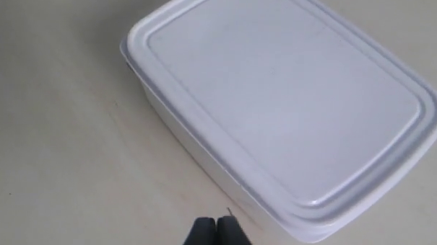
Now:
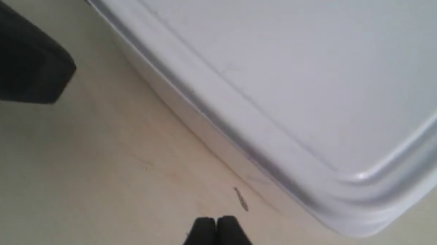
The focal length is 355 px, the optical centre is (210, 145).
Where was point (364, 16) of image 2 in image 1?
[322, 94]
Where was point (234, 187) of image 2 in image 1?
[227, 207]
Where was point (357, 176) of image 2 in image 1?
[311, 202]
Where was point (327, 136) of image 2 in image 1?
[293, 175]
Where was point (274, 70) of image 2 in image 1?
[260, 128]
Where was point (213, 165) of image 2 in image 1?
[213, 190]
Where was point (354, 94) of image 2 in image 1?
[312, 148]
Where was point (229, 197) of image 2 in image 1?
[224, 215]
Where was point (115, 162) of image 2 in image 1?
[138, 184]
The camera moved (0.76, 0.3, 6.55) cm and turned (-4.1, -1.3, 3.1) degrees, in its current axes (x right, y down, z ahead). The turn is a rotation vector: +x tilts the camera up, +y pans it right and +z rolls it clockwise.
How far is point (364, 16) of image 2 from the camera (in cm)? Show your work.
Same point in image 1: (322, 94)
Lens distortion: small
Corrected for the turn = (322, 94) rotated by (4.1, 1.3, -3.1) degrees = (329, 61)
Shift in y = 61 - 16 = 45 px
Pixels from centre = 61 - 145 = -84 px
Depth = (focal length · move down - pixels from centre · move ahead) / shift = (355 · 0.3 - (-84) · 6.55) / 45 = (106.5 - (-550.2)) / 45 = 656.7 / 45 = 14.6 cm
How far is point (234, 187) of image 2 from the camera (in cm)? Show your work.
Same point in image 1: (227, 207)
Lens distortion: small
Corrected for the turn = (227, 207) rotated by (4.1, 1.3, -3.1) degrees = (237, 180)
Shift in y = 180 - 187 = -7 px, too small to triangulate
Depth by eye ≈ 19.5 cm
